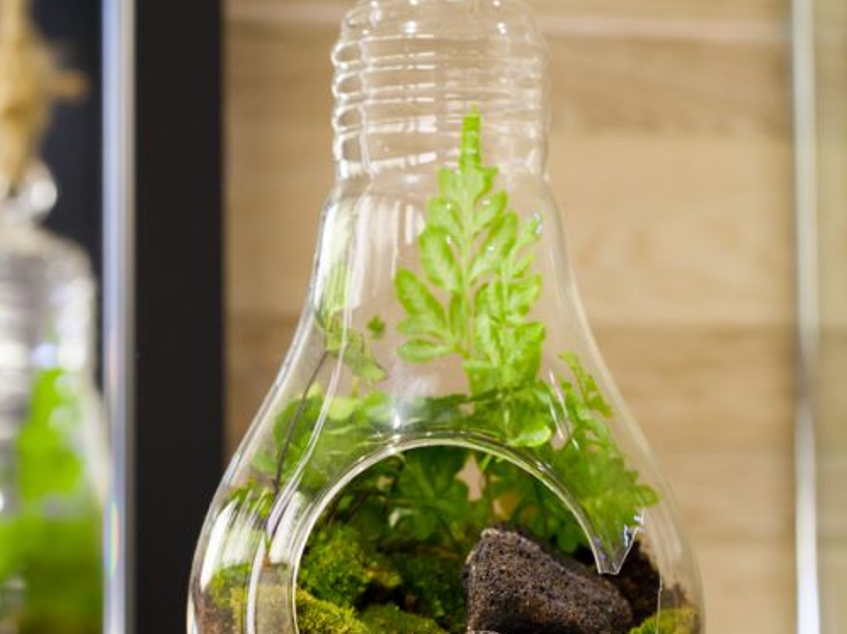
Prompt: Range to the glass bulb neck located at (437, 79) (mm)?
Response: Roughly 598 mm from the viewpoint.

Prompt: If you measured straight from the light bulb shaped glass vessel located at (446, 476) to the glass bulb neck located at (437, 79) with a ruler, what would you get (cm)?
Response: It comes to 8.3 cm.

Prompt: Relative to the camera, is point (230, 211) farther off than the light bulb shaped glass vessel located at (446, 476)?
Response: yes

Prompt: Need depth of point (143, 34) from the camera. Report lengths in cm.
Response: That's 76.9 cm.

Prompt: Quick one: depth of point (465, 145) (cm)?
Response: That's 58.8 cm.

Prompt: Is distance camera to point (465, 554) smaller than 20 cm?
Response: no

